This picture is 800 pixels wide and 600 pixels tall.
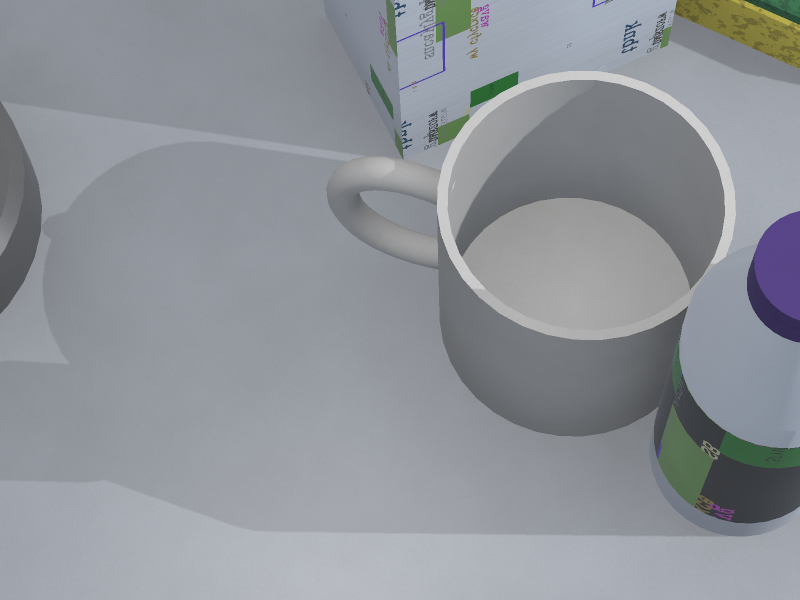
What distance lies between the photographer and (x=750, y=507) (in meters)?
0.55

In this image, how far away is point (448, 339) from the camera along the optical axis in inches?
23.33

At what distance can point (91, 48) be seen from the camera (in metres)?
0.65

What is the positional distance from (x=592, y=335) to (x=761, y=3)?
0.522 feet

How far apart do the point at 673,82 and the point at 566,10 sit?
0.07 metres

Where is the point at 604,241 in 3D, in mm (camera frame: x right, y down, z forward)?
(66, -19, 616)

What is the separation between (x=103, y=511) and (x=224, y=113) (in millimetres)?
142

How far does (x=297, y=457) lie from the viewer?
596mm

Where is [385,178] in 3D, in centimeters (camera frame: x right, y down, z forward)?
(-0.4, -3.5, 55.2)

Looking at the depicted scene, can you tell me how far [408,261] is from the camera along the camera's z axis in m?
0.60

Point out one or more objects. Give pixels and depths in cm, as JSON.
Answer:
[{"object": "mug", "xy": [561, 244], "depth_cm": 61.6}]

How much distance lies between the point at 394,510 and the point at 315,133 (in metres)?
0.13

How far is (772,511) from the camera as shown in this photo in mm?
558

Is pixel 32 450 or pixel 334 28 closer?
pixel 32 450

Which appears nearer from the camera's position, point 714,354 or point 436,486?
point 714,354

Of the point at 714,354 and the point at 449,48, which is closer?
the point at 714,354

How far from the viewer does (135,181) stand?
0.63 metres

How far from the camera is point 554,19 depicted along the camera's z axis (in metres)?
0.59
